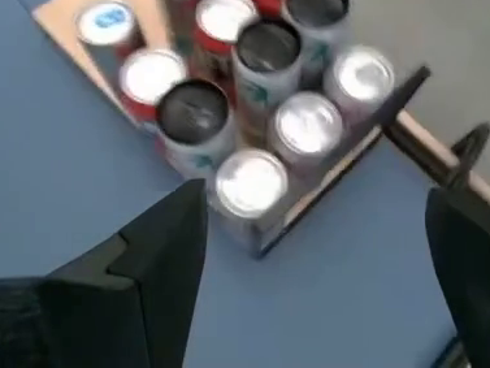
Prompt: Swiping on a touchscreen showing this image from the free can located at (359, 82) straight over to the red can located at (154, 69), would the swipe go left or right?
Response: Left

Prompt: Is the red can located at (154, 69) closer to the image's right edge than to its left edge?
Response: No

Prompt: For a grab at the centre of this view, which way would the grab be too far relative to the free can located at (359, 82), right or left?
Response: Left

